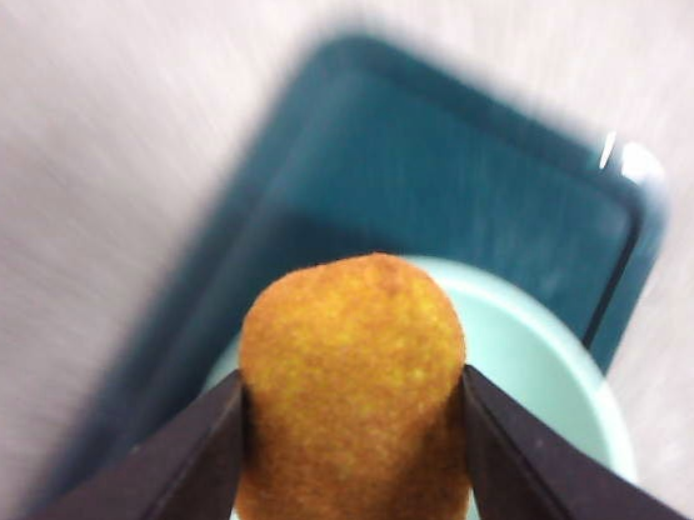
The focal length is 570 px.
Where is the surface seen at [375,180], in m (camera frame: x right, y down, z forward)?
(0.012, -0.032, 0.230)

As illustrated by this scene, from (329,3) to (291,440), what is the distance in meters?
0.201

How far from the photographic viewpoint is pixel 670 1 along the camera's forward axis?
25.2cm

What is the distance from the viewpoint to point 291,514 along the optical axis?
0.355 ft

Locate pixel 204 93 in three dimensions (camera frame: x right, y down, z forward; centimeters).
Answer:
(-6.0, -7.0, 23.8)

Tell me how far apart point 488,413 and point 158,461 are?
5.4 centimetres

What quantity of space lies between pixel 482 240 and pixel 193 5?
0.159 metres

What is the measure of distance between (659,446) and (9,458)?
0.241 m

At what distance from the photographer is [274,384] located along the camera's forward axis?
0.111 meters

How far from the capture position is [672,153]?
23.9 centimetres

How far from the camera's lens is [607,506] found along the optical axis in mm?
72

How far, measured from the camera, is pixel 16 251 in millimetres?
223

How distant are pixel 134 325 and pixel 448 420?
0.478ft

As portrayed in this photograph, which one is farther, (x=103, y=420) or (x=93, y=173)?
(x=93, y=173)

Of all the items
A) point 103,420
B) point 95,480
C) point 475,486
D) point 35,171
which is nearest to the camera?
point 95,480

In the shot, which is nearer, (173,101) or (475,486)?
(475,486)

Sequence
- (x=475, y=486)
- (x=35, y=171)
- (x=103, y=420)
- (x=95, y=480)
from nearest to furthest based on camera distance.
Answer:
(x=95, y=480) < (x=475, y=486) < (x=103, y=420) < (x=35, y=171)

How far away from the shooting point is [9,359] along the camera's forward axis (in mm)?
215

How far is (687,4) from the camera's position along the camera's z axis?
252 millimetres

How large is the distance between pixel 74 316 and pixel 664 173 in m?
0.245

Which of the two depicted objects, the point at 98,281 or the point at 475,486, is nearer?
the point at 475,486

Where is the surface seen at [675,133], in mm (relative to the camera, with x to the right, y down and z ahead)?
(140, -54, 240)

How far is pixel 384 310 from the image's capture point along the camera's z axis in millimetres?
117
